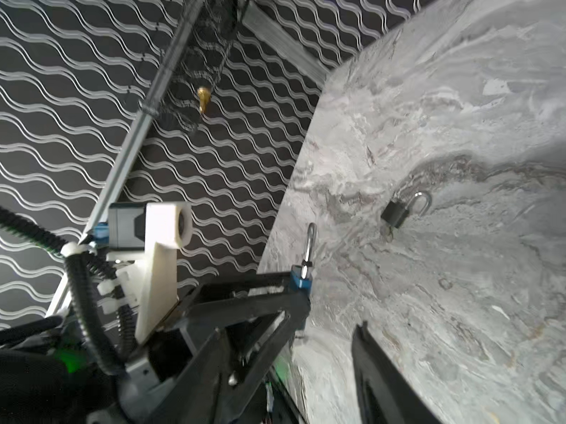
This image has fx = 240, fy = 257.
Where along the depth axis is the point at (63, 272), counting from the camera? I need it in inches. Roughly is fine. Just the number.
21
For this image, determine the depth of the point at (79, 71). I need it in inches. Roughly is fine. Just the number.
20
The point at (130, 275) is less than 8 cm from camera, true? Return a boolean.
false
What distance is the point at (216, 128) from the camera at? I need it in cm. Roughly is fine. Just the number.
65
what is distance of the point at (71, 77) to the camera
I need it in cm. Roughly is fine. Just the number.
51
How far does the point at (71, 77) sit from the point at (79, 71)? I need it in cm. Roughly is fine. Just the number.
2
